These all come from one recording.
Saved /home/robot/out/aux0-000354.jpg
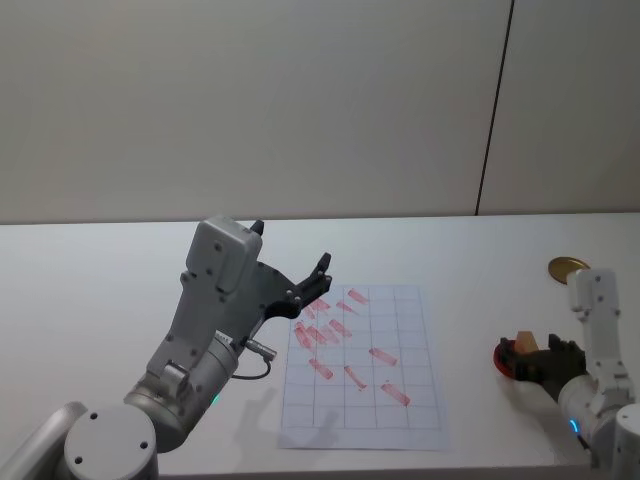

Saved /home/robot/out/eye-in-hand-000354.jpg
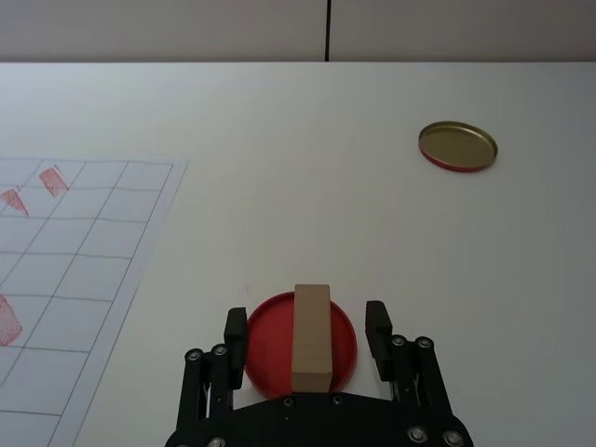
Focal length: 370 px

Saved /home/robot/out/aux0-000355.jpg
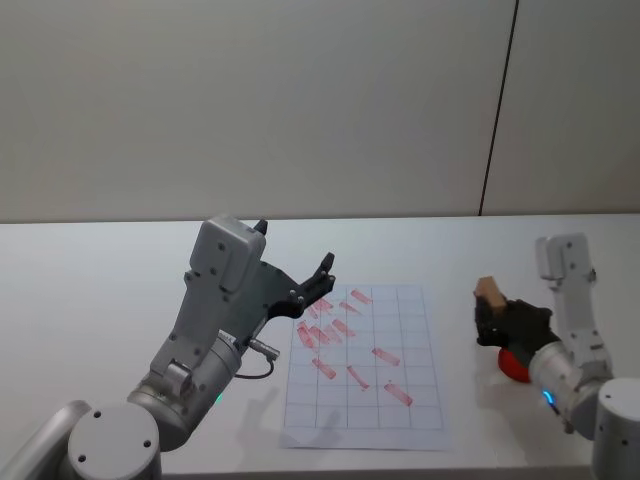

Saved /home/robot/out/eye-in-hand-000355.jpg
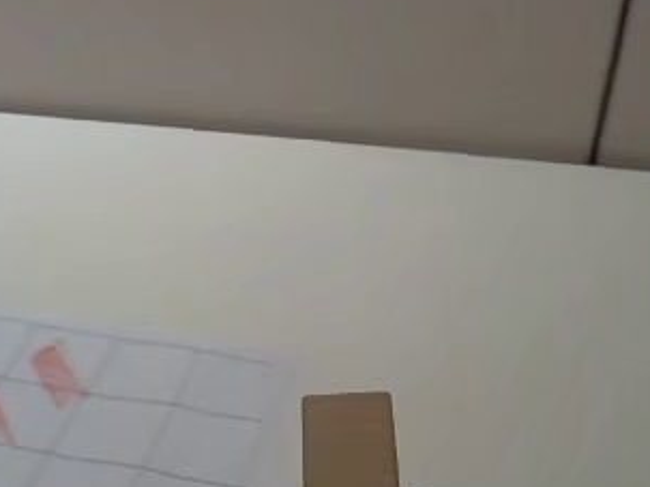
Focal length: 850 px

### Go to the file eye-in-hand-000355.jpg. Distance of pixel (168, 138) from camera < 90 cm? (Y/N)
Y

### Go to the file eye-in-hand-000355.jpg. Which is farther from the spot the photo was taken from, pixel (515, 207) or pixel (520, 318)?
pixel (515, 207)

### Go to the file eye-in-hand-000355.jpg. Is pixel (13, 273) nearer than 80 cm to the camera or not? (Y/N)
Y

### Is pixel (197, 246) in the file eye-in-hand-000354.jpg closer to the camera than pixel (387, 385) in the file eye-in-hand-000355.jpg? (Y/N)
Y

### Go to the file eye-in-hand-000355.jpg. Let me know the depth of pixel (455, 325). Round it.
36 cm

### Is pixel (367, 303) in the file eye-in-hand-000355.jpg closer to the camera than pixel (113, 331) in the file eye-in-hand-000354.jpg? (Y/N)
N

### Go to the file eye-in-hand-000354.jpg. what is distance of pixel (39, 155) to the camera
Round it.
31 cm

